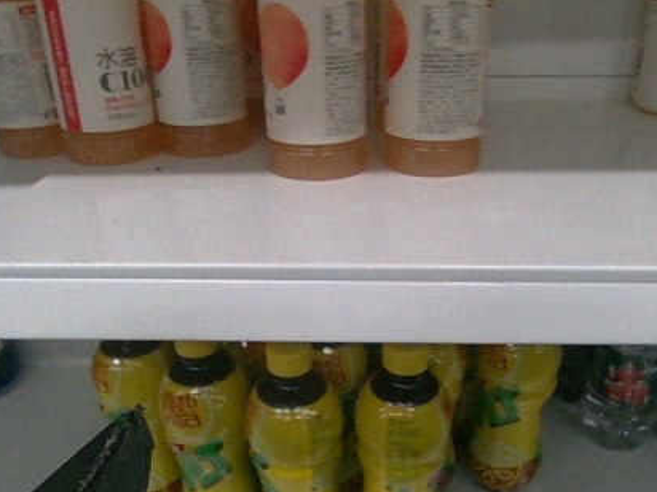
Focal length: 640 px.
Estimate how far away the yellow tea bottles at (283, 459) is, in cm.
43.9
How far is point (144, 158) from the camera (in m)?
0.432
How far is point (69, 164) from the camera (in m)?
0.429
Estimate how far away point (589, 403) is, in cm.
60.5
